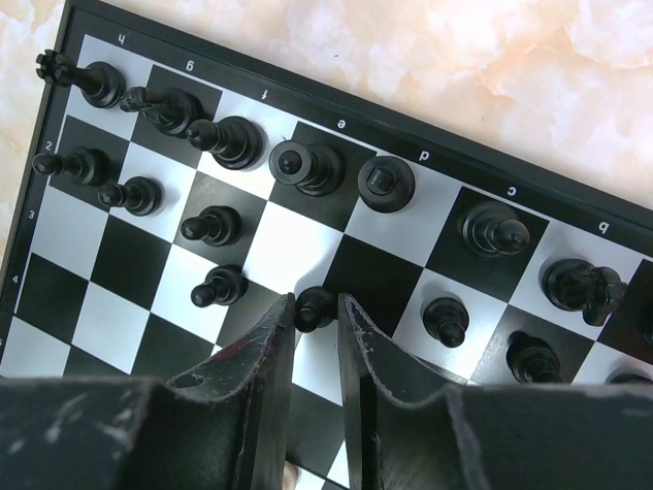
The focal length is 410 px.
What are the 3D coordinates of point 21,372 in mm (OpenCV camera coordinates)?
(-144, 60, 188)

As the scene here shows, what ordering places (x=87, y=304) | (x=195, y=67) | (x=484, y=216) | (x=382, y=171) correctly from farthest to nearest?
(x=87, y=304) → (x=195, y=67) → (x=484, y=216) → (x=382, y=171)

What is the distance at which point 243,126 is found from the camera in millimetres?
146

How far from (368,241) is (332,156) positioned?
0.110 feet

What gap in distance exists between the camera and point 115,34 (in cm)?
15.9

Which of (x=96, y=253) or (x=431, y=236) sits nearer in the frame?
(x=431, y=236)

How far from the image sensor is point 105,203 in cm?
14.3

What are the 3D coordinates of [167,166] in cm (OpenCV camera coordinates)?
(-6.3, -3.1, 16.1)

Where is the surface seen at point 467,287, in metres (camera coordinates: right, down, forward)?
(0.050, 0.015, 0.143)

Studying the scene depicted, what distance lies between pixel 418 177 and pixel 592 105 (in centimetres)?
6.9

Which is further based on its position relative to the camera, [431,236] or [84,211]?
[84,211]

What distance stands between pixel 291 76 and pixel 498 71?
0.252 ft

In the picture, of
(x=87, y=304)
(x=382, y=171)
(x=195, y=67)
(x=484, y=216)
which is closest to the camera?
(x=382, y=171)

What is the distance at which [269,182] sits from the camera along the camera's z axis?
0.15m

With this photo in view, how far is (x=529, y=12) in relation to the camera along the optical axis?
145mm

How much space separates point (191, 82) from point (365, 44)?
6.9 cm

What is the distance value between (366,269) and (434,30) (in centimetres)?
9.4

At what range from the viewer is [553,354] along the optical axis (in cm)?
13.6

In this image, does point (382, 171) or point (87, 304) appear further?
point (87, 304)

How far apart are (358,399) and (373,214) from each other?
83 mm

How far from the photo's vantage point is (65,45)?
0.16 metres

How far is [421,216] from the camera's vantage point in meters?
0.14

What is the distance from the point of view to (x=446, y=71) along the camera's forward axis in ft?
0.50
